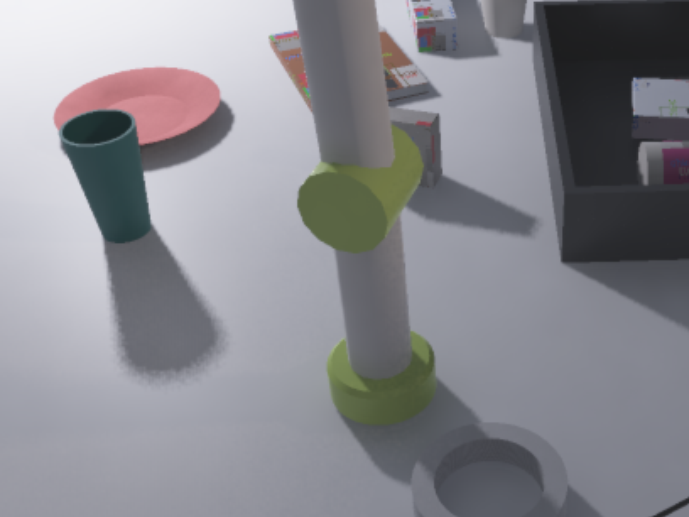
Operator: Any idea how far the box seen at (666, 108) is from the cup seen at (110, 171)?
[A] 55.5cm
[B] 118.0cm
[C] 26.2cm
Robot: [A]
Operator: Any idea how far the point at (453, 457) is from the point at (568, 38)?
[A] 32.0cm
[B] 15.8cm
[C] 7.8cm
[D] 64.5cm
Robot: [D]
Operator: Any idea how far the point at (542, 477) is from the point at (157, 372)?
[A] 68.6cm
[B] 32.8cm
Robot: [B]
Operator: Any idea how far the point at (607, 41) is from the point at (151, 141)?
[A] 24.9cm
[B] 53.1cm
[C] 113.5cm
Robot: [B]
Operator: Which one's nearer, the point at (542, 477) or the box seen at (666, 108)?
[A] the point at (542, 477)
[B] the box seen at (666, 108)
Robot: [A]
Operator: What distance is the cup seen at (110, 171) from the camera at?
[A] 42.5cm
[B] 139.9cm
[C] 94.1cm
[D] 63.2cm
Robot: [C]
